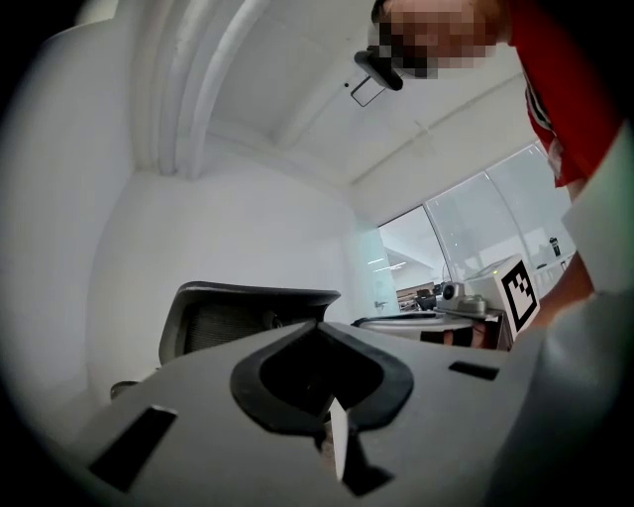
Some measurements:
Prompt: Where along the depth axis is the spot at (206,146), counting from the camera, in m? Answer in a sentence.
Response: The scene depth at the spot at (206,146) is 1.17 m.

Prompt: Estimate the real-world distance between the spot at (226,152) and the spot at (274,217). In m, please. Answer in a sentence.
Response: The estimated distance from the spot at (274,217) to the spot at (226,152) is 0.95 m.

Prompt: Next, the distance between the spot at (249,187) and the spot at (254,193). In m, please. Answer in a sentence.
Response: The distance from the spot at (249,187) to the spot at (254,193) is 0.08 m.

